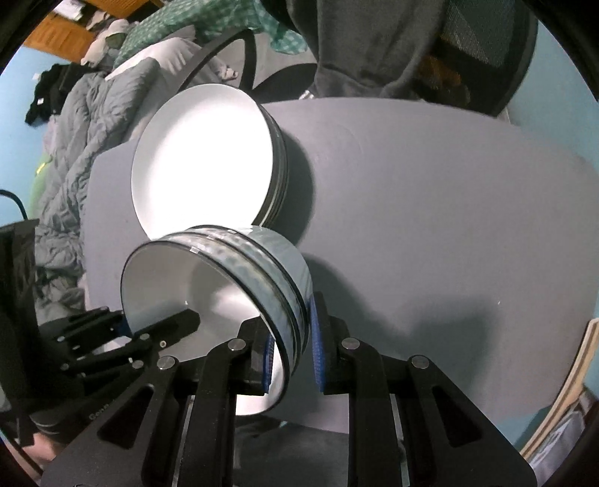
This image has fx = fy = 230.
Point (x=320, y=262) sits 20.4 centimeters from the camera.
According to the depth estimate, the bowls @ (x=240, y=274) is 9.2 centimeters from the camera.
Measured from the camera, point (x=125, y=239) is 29.2 centimeters away.
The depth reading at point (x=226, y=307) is 15.8 centimeters.
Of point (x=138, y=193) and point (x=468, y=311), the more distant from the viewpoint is point (x=138, y=193).
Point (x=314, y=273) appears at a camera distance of 20.6 centimeters.
